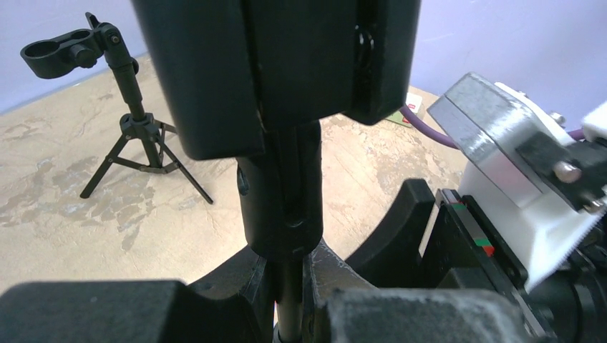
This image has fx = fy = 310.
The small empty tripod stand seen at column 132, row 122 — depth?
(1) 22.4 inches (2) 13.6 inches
2
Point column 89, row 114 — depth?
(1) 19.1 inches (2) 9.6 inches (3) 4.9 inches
1
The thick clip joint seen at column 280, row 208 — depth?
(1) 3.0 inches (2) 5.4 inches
1
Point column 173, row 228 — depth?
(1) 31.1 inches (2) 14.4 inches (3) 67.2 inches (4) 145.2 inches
2
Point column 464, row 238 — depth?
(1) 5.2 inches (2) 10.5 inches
1
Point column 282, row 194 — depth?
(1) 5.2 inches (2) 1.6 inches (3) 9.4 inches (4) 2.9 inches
4
